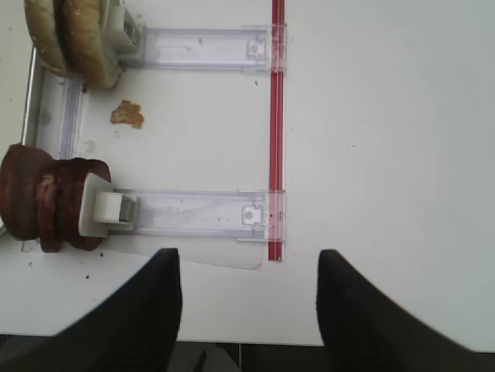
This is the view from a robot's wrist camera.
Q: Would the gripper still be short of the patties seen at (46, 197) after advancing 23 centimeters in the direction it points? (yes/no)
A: no
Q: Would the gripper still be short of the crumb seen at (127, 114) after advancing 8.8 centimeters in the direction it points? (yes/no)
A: yes
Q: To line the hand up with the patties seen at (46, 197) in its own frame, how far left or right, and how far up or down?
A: left by 4.8 inches, down by 0.9 inches
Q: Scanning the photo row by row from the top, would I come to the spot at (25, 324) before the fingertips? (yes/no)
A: no
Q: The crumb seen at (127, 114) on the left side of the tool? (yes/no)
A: yes
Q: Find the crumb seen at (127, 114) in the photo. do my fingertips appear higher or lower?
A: lower
